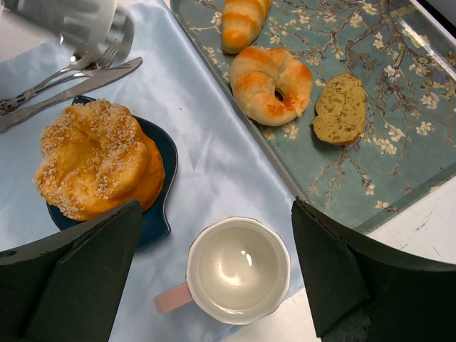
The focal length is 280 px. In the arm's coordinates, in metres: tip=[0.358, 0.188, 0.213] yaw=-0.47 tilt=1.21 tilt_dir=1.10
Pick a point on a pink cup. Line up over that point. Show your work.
Pink cup: at (239, 271)
Going straight down, the gripper lands at: (220, 228)
Offset right in the picture ≈ 0.019 m
Offset up in the picture ≈ -0.034 m
Picture right, in the arm's axes = (cos(yaw), sin(yaw)) = (cos(-0.47), sin(-0.47)) = (0.892, -0.453)
Picture up, in the arm's axes = (-sin(yaw), cos(yaw)) = (0.453, 0.892)
Move = offset right * picture right + offset up * picture up = 0.019 * (0.892, -0.453) + (-0.034) * (0.453, 0.892) = (0.002, -0.039) m
Goal = tip + move = (0.358, 0.188) + (0.002, -0.039) = (0.360, 0.149) m
Length of the move = sqrt(0.002^2 + (-0.039)^2) = 0.039 m
Already lined up (within 0.02 m)? 0.039 >= 0.02, so no
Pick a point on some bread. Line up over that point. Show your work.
Bread: at (92, 160)
Going straight down, the gripper lands at: (220, 228)
Offset right in the picture ≈ -0.133 m
Offset up in the picture ≈ 0.072 m
Picture right, in the arm's axes = (cos(yaw), sin(yaw)) = (cos(-0.47), sin(-0.47)) = (0.892, -0.453)
Picture up, in the arm's axes = (-sin(yaw), cos(yaw)) = (0.453, 0.892)
Move = offset right * picture right + offset up * picture up = -0.133 * (0.892, -0.453) + 0.072 * (0.453, 0.892) = (-0.086, 0.124) m
Goal = tip + move = (0.358, 0.188) + (-0.086, 0.124) = (0.272, 0.312) m
Length of the move = sqrt((-0.086)^2 + 0.124^2) = 0.151 m
Already lined up (within 0.02 m)? 0.151 >= 0.02, so no
